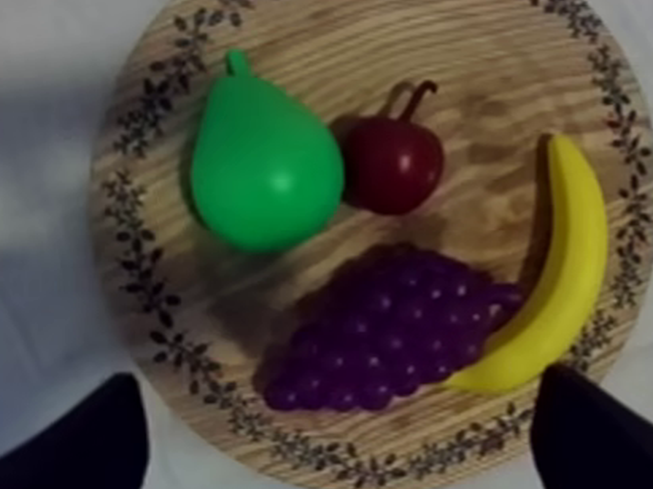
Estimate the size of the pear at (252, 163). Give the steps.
Physical size: about 7.5 cm
Endpoints: (201, 120), (324, 224)
Size in pixels = sqrt((324 - 201)^2 + (224 - 120)^2) = 161 px
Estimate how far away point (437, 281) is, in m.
0.299
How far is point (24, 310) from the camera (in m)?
0.304
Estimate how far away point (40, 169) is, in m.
0.295
